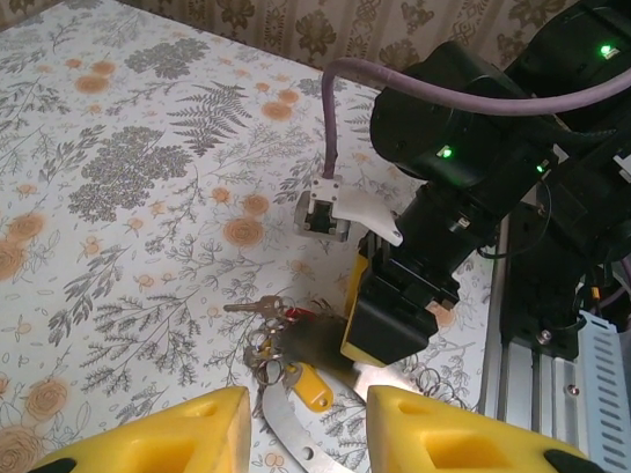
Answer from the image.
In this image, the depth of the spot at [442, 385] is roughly 15.2 inches.
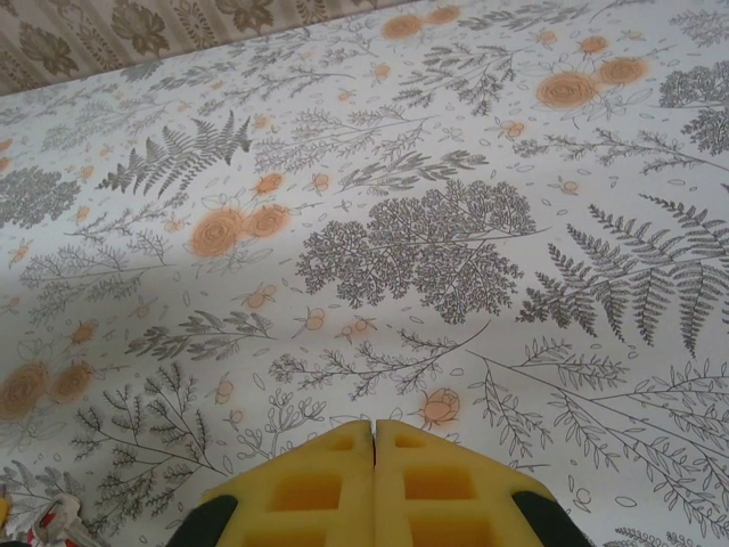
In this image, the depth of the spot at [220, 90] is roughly 17.7 inches.
